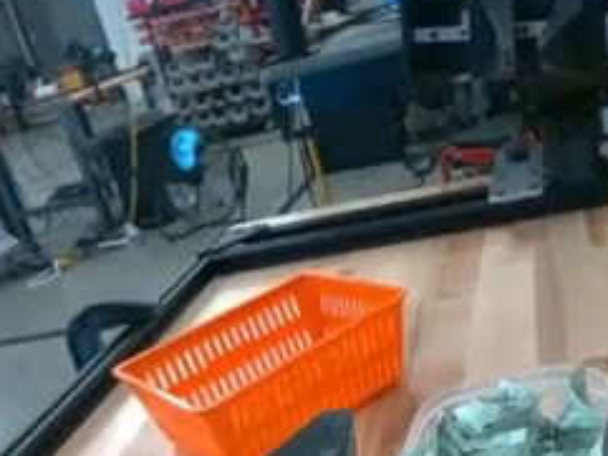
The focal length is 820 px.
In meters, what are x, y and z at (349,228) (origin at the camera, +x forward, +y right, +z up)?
(0.685, 0.040, -0.001)

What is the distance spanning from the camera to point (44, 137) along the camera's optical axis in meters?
4.27

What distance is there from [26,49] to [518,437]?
4.17 meters

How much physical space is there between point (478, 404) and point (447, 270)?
0.26 meters

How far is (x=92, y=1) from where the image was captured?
164.84 inches

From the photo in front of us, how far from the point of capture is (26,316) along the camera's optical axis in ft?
11.95

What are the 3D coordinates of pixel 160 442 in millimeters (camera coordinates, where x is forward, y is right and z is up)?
(447, -76, -117)

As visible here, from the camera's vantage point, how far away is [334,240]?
2.205ft

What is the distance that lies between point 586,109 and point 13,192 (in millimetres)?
3801

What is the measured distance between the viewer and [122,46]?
13.998ft

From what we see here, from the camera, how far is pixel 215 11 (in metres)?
3.78

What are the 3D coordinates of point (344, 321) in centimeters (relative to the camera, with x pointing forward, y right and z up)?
(49.1, 2.6, -5.7)

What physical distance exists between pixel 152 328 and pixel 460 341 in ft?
0.86

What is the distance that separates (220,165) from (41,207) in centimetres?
91.8

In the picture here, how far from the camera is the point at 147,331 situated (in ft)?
2.00

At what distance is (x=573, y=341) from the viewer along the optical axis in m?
0.41

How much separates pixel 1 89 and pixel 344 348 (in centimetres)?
390.8

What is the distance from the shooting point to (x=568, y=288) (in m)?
0.47
